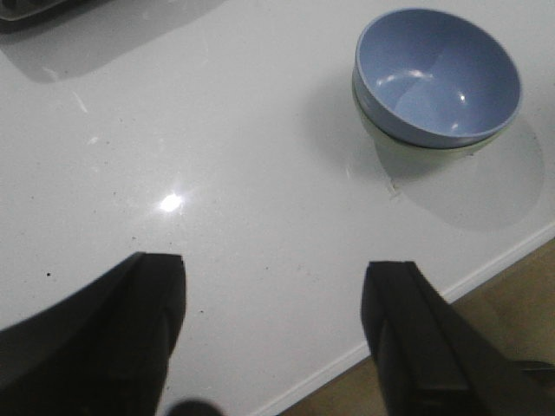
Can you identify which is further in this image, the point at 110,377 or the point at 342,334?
the point at 342,334

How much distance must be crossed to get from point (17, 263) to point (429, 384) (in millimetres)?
401

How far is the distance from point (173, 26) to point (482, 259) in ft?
1.316

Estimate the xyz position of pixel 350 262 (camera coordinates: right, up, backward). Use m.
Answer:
(0.059, -0.060, -0.349)

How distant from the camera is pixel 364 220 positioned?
0.363 m

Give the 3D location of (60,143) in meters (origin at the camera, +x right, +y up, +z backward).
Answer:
(-0.221, 0.046, -0.434)

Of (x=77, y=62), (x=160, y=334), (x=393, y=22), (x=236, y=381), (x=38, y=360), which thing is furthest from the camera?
(x=77, y=62)

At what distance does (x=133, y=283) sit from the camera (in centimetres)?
9.9

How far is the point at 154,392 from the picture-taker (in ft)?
0.289

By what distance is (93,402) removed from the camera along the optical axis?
0.075m

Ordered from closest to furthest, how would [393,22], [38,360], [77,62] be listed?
[38,360] → [393,22] → [77,62]

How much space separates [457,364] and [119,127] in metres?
0.418

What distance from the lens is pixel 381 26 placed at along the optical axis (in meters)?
0.361

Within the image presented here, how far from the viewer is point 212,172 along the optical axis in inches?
15.76

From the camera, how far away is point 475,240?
0.346m

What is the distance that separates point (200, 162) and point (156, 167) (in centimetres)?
4.3

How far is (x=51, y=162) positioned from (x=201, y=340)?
23.7 cm

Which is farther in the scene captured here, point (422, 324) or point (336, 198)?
point (336, 198)

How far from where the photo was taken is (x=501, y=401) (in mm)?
67

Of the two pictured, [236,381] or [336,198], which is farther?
[336,198]

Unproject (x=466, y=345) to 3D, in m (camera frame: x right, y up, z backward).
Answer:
(0.035, -0.029, -0.079)

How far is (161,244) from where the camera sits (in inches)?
14.69

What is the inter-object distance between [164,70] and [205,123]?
0.089m
